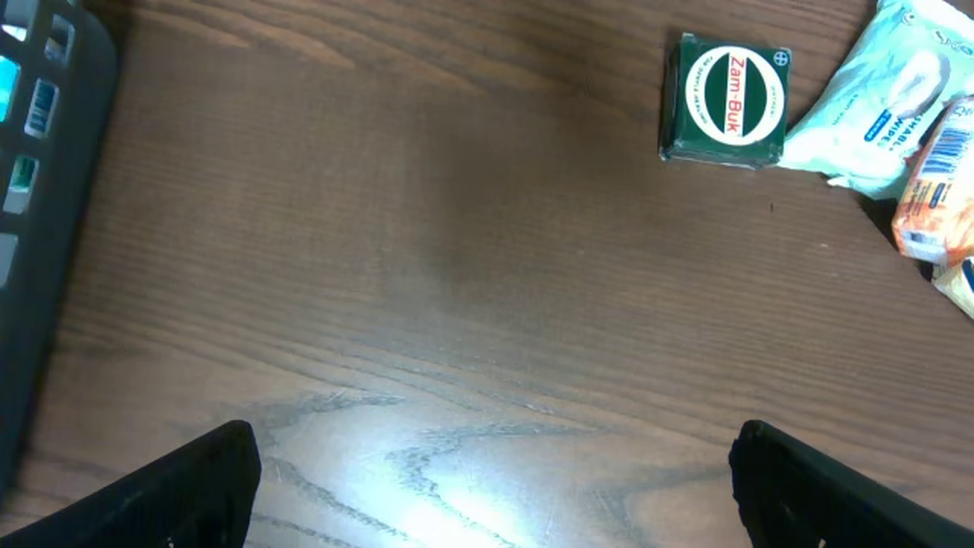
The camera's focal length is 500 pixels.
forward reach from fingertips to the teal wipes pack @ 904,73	21.3 cm
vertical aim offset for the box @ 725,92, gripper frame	4.4 cm up
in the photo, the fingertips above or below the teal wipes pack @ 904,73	below
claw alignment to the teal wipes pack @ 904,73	22.3 cm right; 5.3 cm up
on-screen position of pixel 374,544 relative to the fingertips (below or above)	below
